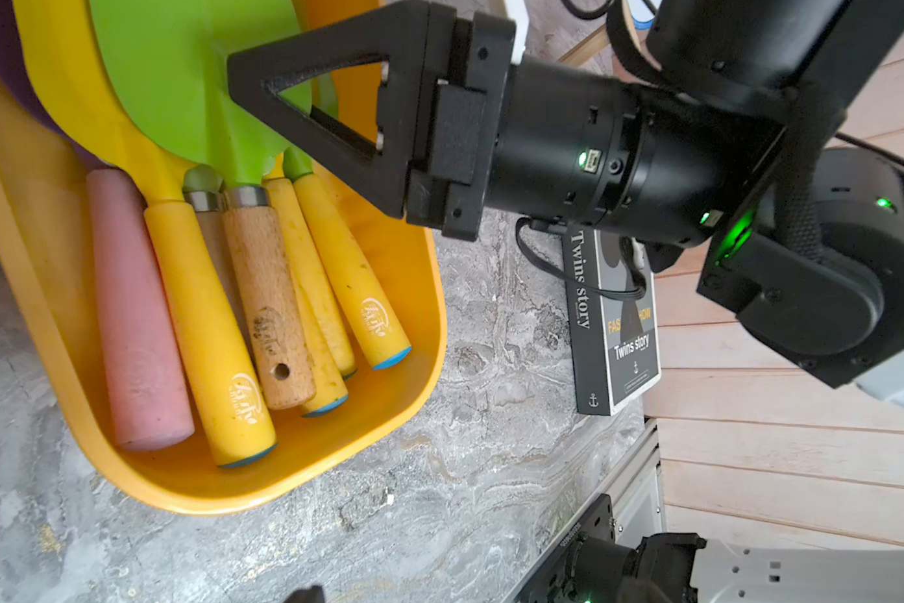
**Please, the length of the pink handle seen at (152, 417)?
1. 9.8 cm 2. 38.7 cm 3. 19.5 cm 4. 76.6 cm**
1

**I'd like the distance from the camera to the storage box seen at (26, 176).
1. 15.7 cm 2. 7.9 cm**
1

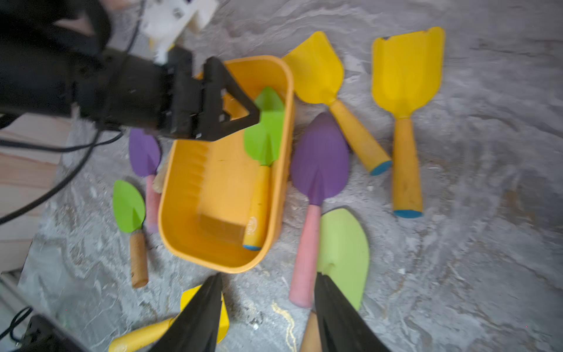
**Please, the length of the yellow handle seen at (374, 157)?
1. 21.6 cm 2. 10.6 cm 3. 2.6 cm 4. 5.2 cm**
2

**I'd like the distance from the camera to the yellow handle seen at (374, 157).
1. 14.2 cm 2. 21.5 cm**
2

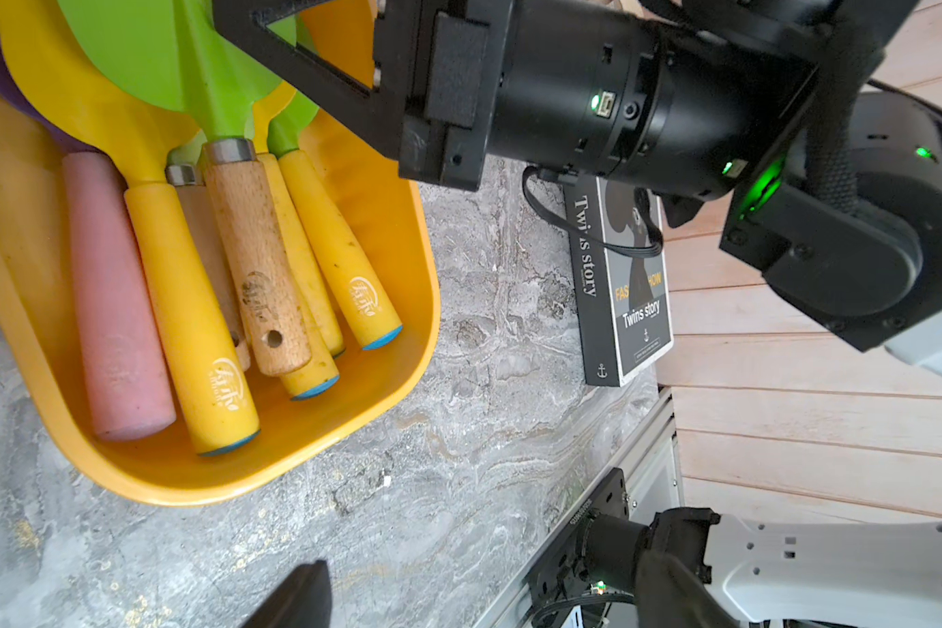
**I'd like the distance from the camera to the pink handle seen at (130, 399).
1. 16.3 cm 2. 3.6 cm 3. 7.6 cm**
1

